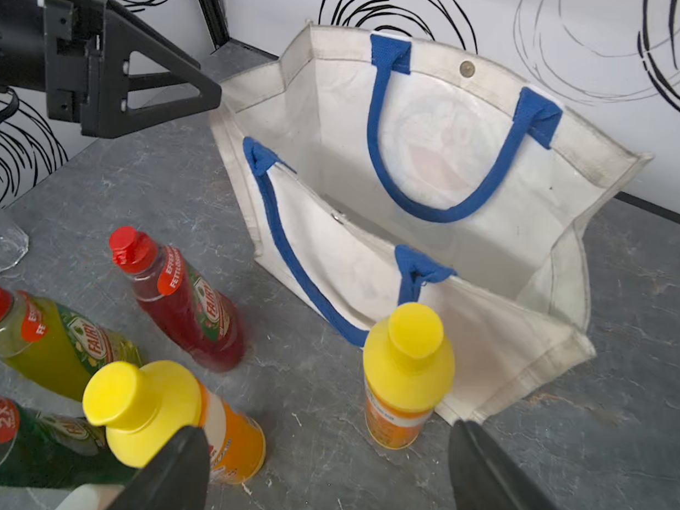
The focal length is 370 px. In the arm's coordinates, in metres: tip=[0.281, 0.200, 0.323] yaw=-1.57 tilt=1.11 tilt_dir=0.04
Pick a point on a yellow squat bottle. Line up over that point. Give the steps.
Yellow squat bottle: pixel (410, 362)
Spot straight below the gripper: (358, 504)
Gap right in the image ≈ 0.033 m
Gap up in the image ≈ 0.045 m
Image right, in the arm's axes = (cos(yaw), sin(yaw)) = (cos(-1.57), sin(-1.57)) = (0.001, -1.000)
Image up, in the arm's axes = (-sin(yaw), cos(yaw)) = (1.000, 0.001)
Move = gap right · image right + gap up · image up = 0.033 · (0.001, -1.000) + 0.045 · (1.000, 0.001) = (0.045, -0.033) m
Target = tip + move = (0.281, 0.200) + (0.045, -0.033) = (0.326, 0.167) m
Distance to move = √(0.045² + (-0.033)²) = 0.056 m
Lined up to begin with (within 0.02 m)? 0.056 ≥ 0.02, so no
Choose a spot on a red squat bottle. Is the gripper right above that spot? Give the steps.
Red squat bottle: pixel (197, 316)
Spot straight below the gripper: (358, 504)
Gap right in the image ≈ -0.141 m
Gap up in the image ≈ 0.129 m
Image right, in the arm's axes = (cos(yaw), sin(yaw)) = (cos(-1.57), sin(-1.57)) = (0.001, -1.000)
Image up, in the arm's axes = (-sin(yaw), cos(yaw)) = (1.000, 0.001)
Move = gap right · image right + gap up · image up = -0.141 · (0.001, -1.000) + 0.129 · (1.000, 0.001) = (0.129, 0.141) m
Target = tip + move = (0.281, 0.200) + (0.129, 0.141) = (0.410, 0.341) m
Distance to move = √(0.129² + 0.141²) = 0.191 m
Lined up (within 0.02 m)? 0.191 ≥ 0.02, so no
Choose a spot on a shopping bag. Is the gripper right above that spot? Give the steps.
Shopping bag: pixel (421, 183)
Spot straight below the gripper: (358, 504)
Gap right in the image ≈ 0.087 m
Gap up in the image ≈ 0.283 m
Image right, in the arm's axes = (cos(yaw), sin(yaw)) = (cos(-1.57), sin(-1.57)) = (0.001, -1.000)
Image up, in the arm's axes = (-sin(yaw), cos(yaw)) = (1.000, 0.001)
Move = gap right · image right + gap up · image up = 0.087 · (0.001, -1.000) + 0.283 · (1.000, 0.001) = (0.283, -0.087) m
Target = tip + move = (0.281, 0.200) + (0.283, -0.087) = (0.564, 0.113) m
Distance to move = √(0.283² + (-0.087)²) = 0.296 m
Lined up (within 0.02 m)? 0.296 ≥ 0.02, so no
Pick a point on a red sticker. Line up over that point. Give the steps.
Red sticker: pixel (3, 413)
Spot straight below the gripper: (358, 504)
Gap right in the image ≈ -0.247 m
Gap up in the image ≈ 0.042 m
Image right, in the arm's axes = (cos(yaw), sin(yaw)) = (cos(-1.57), sin(-1.57)) = (0.001, -1.000)
Image up, in the arm's axes = (-sin(yaw), cos(yaw)) = (1.000, 0.001)
Move = gap right · image right + gap up · image up = -0.247 · (0.001, -1.000) + 0.042 · (1.000, 0.001) = (0.042, 0.247) m
Target = tip + move = (0.281, 0.200) + (0.042, 0.247) = (0.323, 0.447) m
Distance to move = √(0.042² + 0.247²) = 0.251 m
Lined up to begin with (within 0.02 m)? 0.251 ≥ 0.02, so no
